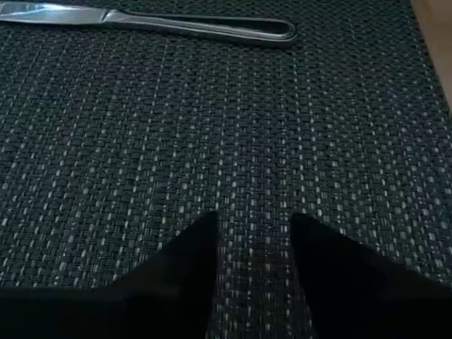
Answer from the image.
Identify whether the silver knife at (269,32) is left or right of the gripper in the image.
Right

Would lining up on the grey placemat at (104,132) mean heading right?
No

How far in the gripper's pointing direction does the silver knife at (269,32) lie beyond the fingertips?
10 cm

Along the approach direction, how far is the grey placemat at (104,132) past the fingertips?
5 cm

